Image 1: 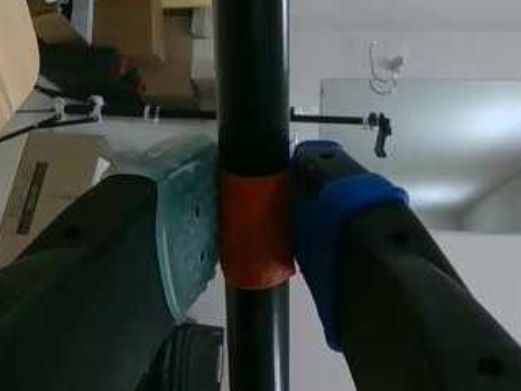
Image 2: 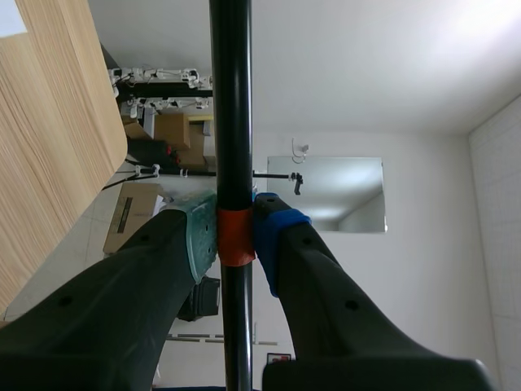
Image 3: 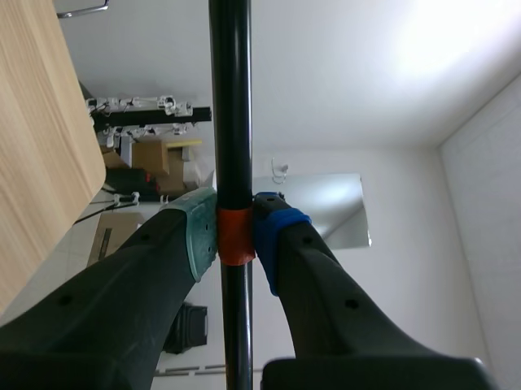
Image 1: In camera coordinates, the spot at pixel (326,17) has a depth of two hundred fifty-five centimetres.
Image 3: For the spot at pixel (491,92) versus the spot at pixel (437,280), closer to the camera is the spot at pixel (491,92).
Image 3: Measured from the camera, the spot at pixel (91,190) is fifty-six centimetres away.
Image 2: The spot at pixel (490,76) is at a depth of one hundred eighty centimetres.
